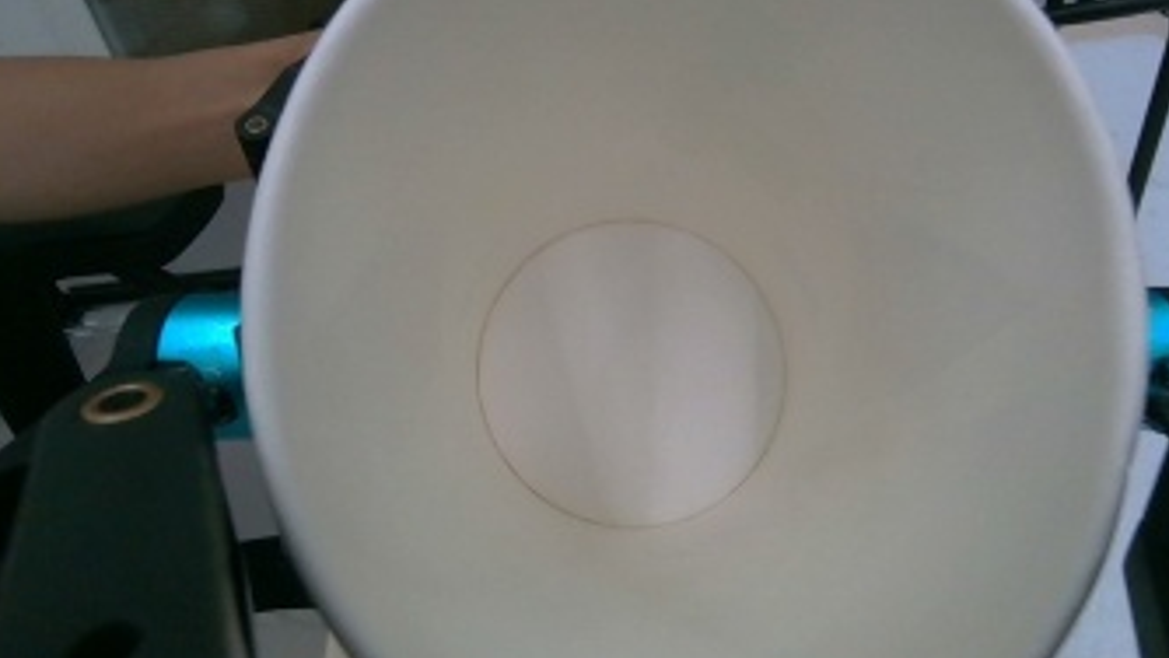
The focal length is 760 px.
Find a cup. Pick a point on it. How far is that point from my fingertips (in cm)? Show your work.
Where the fingertips would meet: pixel (651, 327), depth ~ 11.2 cm
Cup: pixel (691, 299), depth ~ 12.0 cm
Ahead = object depth - fingertip depth = 12.0 - 11.2 = 0.8 cm
Right of the fingertips ~ 0.7 cm
Down from the fingertips ~ -0.4 cm
Total distance = sqrt(ahead**2 + right**2 + down**2) = sqrt(0.8**2 + 0.7**2 + (-0.4)**2) = 1.1 cm
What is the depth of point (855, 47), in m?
0.084
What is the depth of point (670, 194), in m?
0.117
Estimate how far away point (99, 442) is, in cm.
6.2
